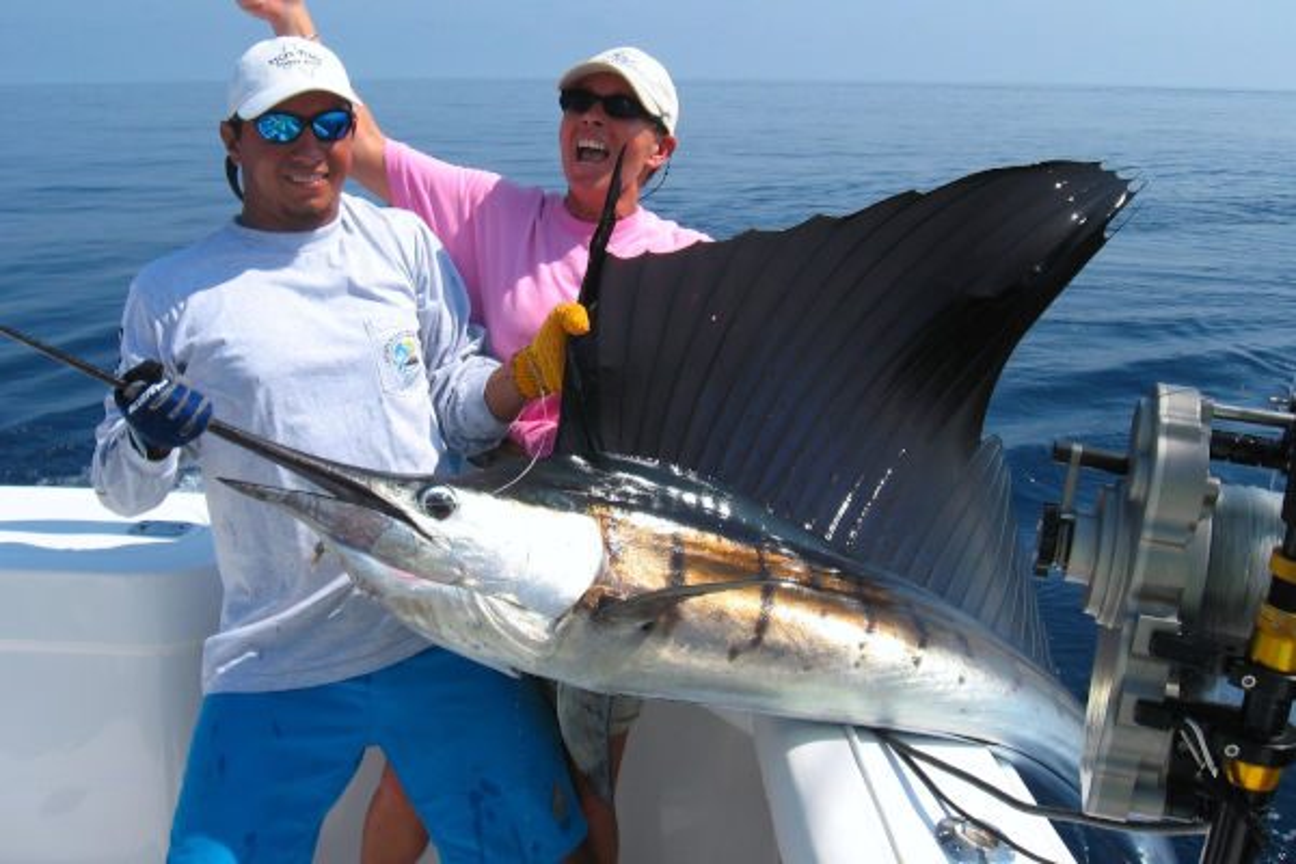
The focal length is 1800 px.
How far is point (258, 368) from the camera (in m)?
2.646
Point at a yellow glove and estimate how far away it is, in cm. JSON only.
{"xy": [549, 351], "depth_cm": 272.3}
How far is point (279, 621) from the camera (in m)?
2.677
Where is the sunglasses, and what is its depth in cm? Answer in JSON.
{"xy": [299, 124], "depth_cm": 272.3}
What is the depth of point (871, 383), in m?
2.707
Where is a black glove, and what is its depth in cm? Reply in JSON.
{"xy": [160, 409], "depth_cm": 238.8}
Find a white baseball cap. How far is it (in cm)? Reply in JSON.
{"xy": [284, 76], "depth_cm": 270.3}
